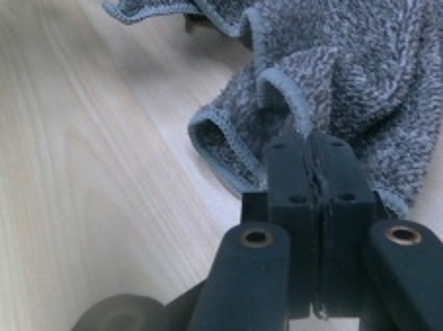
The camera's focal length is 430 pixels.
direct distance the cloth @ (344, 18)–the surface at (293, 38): 0.9 inches
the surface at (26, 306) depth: 6.5 inches
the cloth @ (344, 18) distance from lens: 6.7 inches
